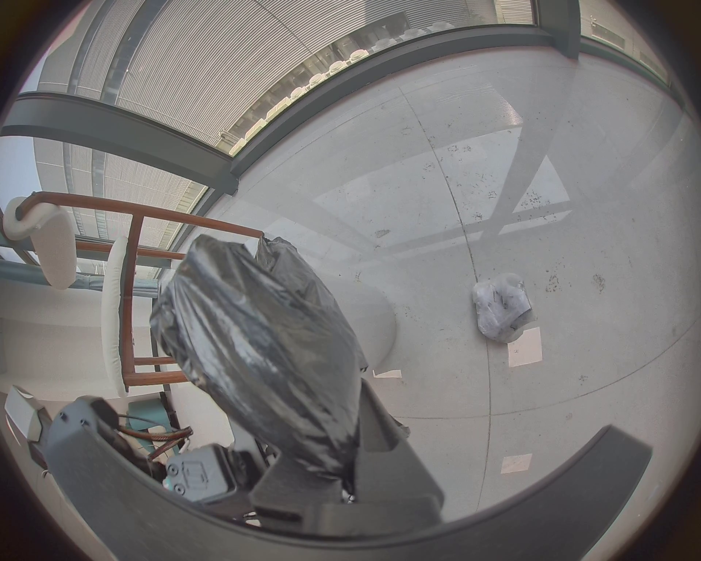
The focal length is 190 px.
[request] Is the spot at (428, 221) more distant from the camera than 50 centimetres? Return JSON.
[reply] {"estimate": false}
